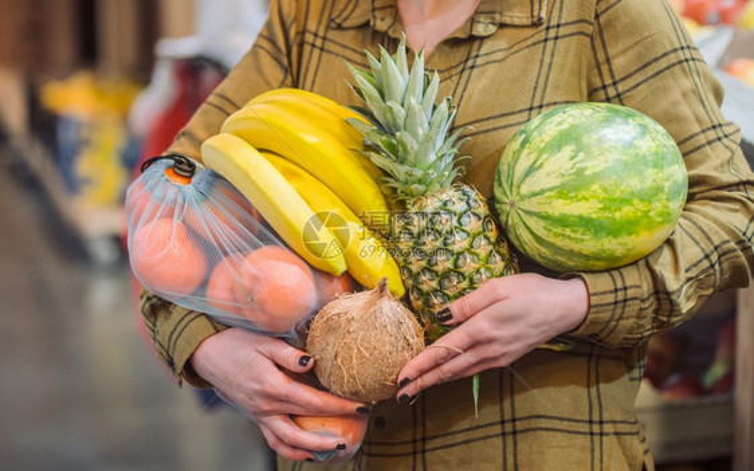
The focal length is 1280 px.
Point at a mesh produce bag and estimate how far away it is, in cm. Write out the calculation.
Pixel: (216, 251)
Endpoints: (128, 189), (310, 316)
Size in pixels = √((310 − 128)² + (316 − 189)²) = 222 px
Actual size ≈ 20.8 cm
Distance = focal length × actual size / size in pixels = 1280 × 20.8 / 222 = 119.9 cm
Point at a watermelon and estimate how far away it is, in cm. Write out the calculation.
Pixel: (589, 187)
Endpoints: (494, 201), (686, 172)
Size in pixels = √((686 − 494)² + (201 − 172)²) = 194 px
Actual size ≈ 18.0 cm
Distance = focal length × actual size / size in pixels = 1280 × 18.0 / 194 = 118.8 cm
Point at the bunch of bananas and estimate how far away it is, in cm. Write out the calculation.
Pixel: (309, 180)
Endpoints: (247, 105), (400, 295)
Size in pixels = √((400 − 247)² + (295 − 105)²) = 244 px
Actual size ≈ 23.3 cm
Distance = focal length × actual size / size in pixels = 1280 × 23.3 / 244 = 122.2 cm
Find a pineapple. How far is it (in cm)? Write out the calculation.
Pixel: (427, 185)
Endpoints: (381, 48), (446, 330)
Size in pixels = √((446 − 381)² + (330 − 48)²) = 289 px
Actual size ≈ 27.2 cm
Distance = focal length × actual size / size in pixels = 1280 × 27.2 / 289 = 120.5 cm
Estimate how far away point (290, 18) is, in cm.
146.0
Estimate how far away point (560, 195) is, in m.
1.184
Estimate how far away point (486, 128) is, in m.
1.319
